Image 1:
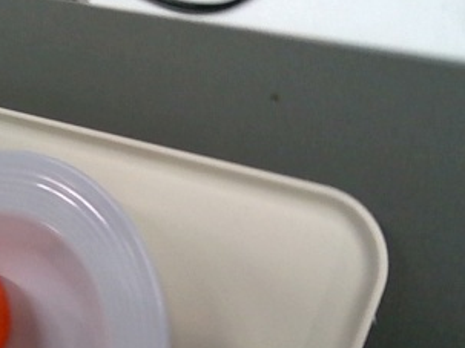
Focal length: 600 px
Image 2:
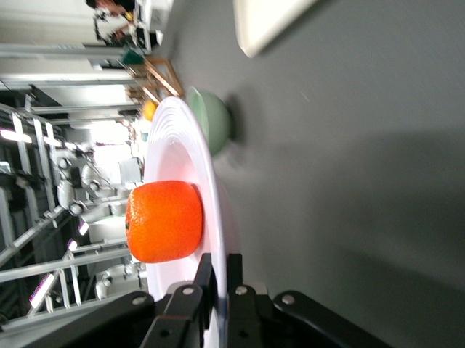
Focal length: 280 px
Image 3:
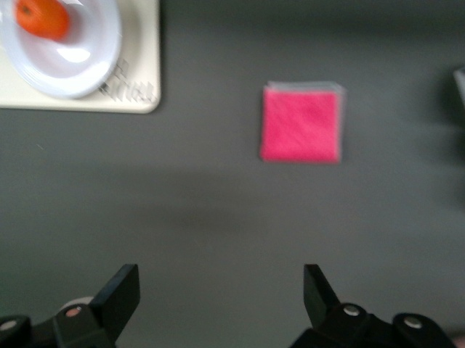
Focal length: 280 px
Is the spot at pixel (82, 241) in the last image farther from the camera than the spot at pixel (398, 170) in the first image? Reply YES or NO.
YES.
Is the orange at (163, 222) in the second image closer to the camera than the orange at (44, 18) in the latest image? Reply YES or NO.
YES.
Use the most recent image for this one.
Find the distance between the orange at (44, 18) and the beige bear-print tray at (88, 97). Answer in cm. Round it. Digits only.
13
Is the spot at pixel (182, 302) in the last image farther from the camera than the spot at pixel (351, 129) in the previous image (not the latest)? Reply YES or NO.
YES.
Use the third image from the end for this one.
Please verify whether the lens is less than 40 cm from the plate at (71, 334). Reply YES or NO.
YES.
